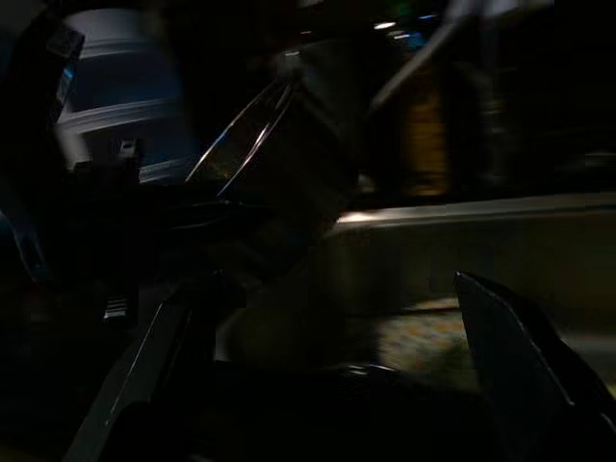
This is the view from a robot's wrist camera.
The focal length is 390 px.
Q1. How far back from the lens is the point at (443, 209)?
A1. About 54 cm

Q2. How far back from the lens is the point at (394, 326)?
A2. About 55 cm

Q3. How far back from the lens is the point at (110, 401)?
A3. About 6 cm

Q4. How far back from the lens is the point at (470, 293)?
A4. About 10 cm

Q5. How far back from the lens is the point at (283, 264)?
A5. About 21 cm

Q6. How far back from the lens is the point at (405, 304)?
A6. About 58 cm

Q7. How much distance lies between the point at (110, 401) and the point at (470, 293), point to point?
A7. About 8 cm

